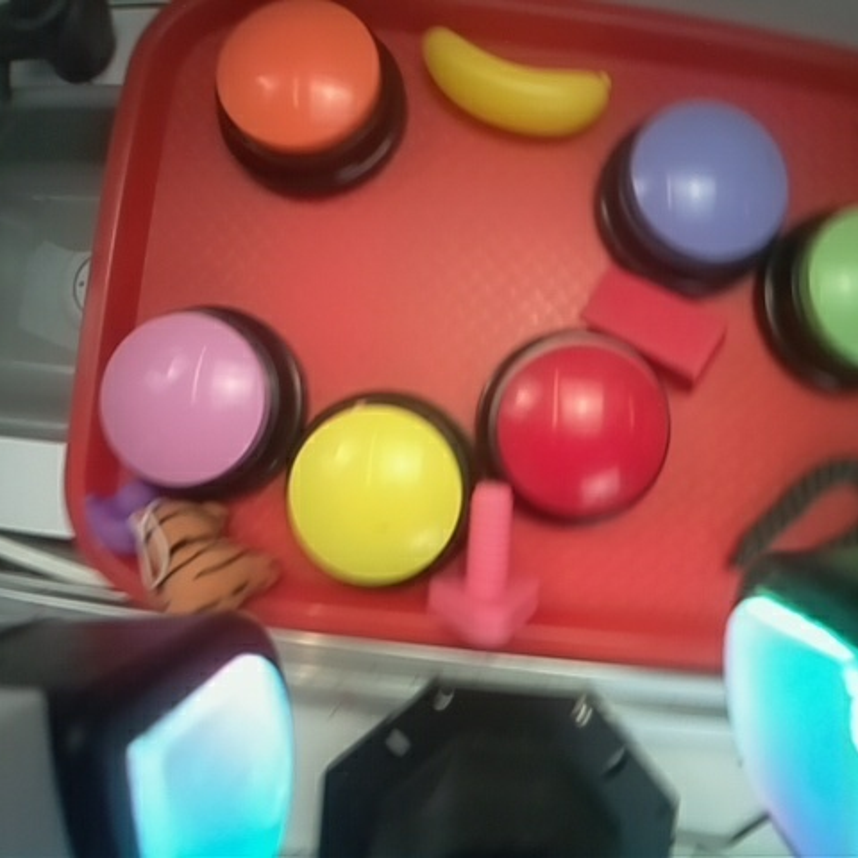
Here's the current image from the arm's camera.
Does the yellow button at (374, 474) measure wider than 0.12m across? Return a boolean.
=> false
